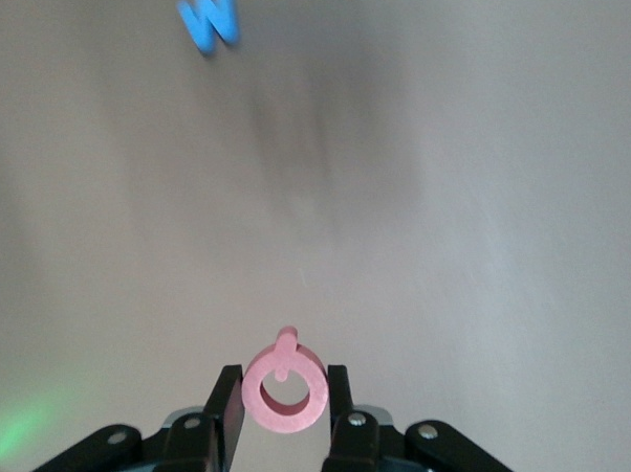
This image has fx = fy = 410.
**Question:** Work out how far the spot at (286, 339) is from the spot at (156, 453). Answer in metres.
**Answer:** Straight line: 0.054 meters.

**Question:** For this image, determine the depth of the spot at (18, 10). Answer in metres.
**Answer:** Somewhere near 0.309 meters.

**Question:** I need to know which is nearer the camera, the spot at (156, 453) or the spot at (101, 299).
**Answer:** The spot at (156, 453) is in front.

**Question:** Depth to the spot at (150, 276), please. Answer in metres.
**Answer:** Estimated at 0.347 meters.

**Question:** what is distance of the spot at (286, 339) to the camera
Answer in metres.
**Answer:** The depth is 0.146 meters.

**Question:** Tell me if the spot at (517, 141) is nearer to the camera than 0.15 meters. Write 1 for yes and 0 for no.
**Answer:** 0

